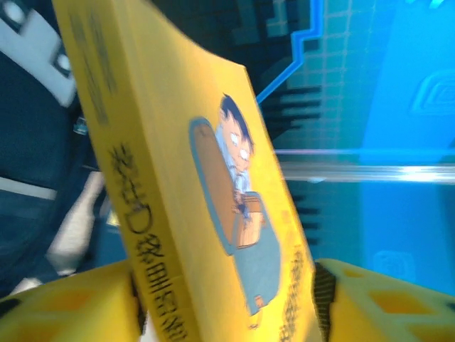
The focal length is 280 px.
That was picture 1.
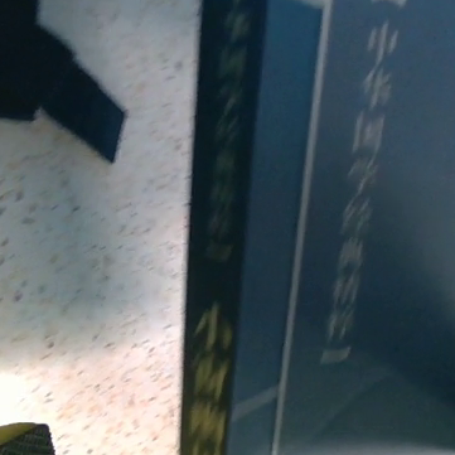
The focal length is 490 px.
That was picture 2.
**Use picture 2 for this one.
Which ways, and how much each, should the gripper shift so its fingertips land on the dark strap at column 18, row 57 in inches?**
left by 3.6 inches, then up by 2.5 inches, then forward by 4.2 inches

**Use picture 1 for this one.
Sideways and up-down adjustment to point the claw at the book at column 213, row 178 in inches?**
left by 0.3 inches, then up by 0.9 inches

